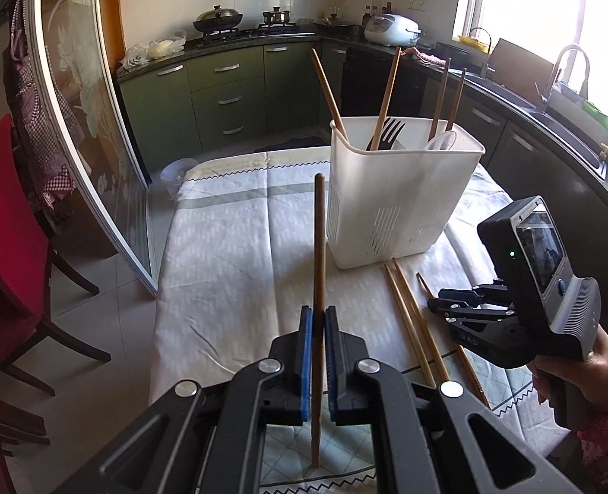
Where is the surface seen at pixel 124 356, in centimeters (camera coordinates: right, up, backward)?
(-75.6, -45.1, -85.6)

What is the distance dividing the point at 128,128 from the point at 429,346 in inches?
67.59

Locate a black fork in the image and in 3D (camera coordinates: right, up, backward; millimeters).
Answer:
(391, 131), at (82, 111, -228)

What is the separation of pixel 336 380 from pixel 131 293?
50.71 inches

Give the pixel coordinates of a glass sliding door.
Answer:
[86, 131]

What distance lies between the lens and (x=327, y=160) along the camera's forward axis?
0.444 metres

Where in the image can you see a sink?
(565, 131)

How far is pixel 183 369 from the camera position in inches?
8.85

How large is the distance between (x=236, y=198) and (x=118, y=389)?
994mm

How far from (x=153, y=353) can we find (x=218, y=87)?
1.561 m

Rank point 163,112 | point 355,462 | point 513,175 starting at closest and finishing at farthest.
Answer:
point 355,462
point 513,175
point 163,112

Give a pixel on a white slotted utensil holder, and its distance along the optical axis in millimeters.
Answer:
(388, 209), 230 millimeters

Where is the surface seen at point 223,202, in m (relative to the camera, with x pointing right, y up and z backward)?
(-0.119, 0.066, -0.378)

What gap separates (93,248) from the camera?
48.04 inches

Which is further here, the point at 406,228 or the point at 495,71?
the point at 495,71

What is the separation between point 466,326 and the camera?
18.6 cm

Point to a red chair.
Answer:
(4,235)

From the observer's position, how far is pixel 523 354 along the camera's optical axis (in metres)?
0.123

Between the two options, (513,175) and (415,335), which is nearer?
(415,335)

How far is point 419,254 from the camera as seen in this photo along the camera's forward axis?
0.316m

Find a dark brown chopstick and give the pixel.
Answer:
(318,248)

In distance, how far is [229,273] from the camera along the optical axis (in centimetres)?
29.9

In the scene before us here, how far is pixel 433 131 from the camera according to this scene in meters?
0.233
